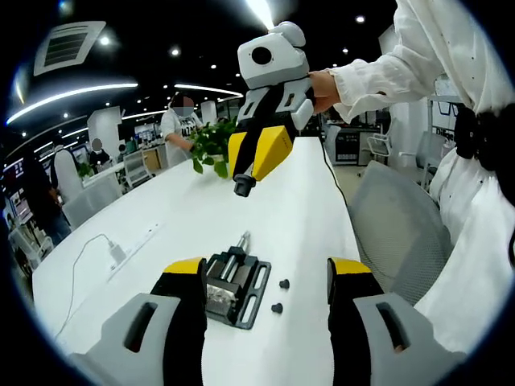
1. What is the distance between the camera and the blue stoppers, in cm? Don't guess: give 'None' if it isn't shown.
None
